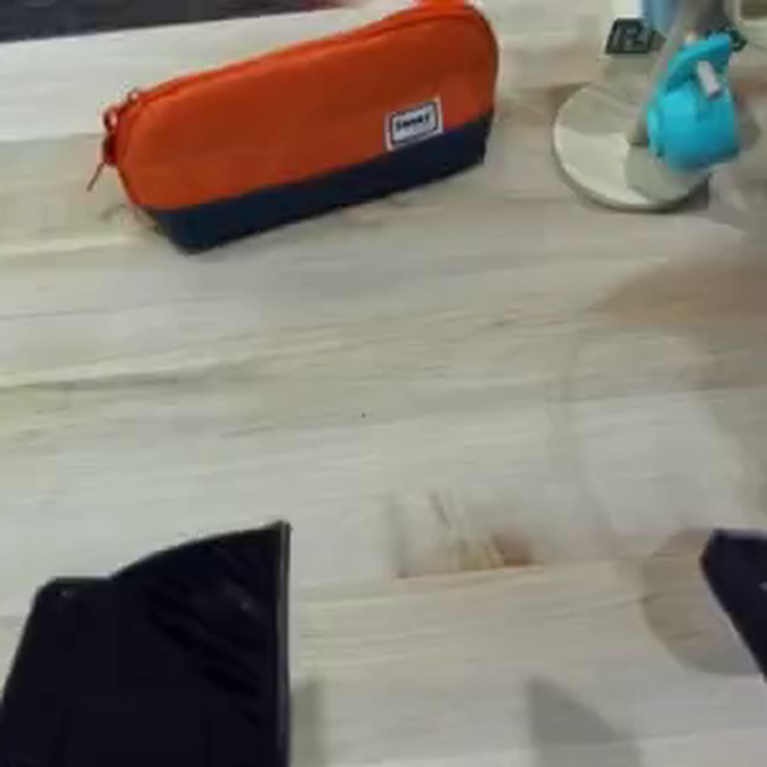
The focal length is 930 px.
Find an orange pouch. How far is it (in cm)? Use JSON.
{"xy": [332, 123], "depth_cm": 53.1}
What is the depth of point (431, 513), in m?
0.505
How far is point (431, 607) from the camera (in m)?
0.486
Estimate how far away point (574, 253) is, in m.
0.562
